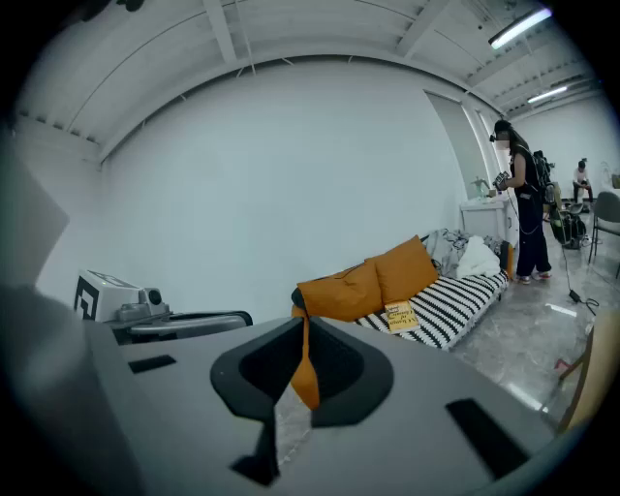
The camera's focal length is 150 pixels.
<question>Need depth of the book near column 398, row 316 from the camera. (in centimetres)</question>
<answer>70.8</answer>
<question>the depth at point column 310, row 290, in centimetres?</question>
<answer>87.3</answer>
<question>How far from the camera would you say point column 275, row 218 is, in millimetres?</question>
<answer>930</answer>
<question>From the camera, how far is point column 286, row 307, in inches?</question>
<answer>39.4</answer>
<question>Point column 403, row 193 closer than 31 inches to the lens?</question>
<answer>no</answer>
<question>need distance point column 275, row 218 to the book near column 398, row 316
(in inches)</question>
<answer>37.7</answer>
